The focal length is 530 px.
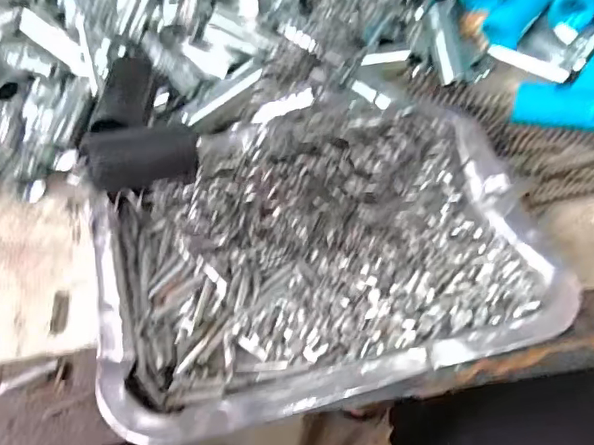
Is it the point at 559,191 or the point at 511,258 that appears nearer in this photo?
the point at 511,258

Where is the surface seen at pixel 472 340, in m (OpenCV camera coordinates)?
(0.090, 0.061, 0.271)

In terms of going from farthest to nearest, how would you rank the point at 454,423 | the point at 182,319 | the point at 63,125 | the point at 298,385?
the point at 454,423 > the point at 63,125 > the point at 182,319 > the point at 298,385

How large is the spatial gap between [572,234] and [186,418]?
26.8 centimetres

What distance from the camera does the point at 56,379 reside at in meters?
0.280

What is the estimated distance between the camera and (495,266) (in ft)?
1.028

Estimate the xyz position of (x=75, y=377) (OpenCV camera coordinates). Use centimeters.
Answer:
(-11.9, 8.3, 28.2)

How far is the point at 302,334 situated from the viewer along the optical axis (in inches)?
11.65

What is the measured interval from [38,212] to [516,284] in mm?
305

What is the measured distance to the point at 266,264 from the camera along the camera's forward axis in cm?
32.2

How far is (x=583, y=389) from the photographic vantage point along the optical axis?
403 millimetres

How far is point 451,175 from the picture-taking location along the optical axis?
35.7 centimetres

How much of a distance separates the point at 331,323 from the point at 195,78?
204 millimetres

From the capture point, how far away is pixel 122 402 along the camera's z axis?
249mm

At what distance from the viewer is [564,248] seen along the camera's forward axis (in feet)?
1.123

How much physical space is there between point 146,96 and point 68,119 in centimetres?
5.2

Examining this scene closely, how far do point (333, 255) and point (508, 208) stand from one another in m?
0.112

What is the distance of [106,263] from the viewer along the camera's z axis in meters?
0.297

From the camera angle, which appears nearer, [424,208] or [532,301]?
[532,301]

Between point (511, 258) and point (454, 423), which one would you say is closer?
point (511, 258)

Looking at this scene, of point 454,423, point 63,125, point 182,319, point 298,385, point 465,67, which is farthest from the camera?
point 454,423

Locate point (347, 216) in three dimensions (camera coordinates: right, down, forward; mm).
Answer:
(32, -4, 334)

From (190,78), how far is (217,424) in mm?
243
